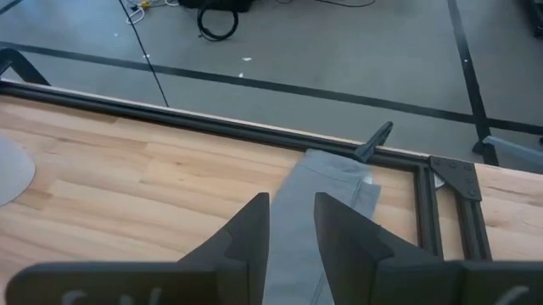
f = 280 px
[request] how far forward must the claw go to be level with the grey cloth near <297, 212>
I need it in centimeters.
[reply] around 22.6 cm
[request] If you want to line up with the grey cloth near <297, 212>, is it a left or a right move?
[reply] right
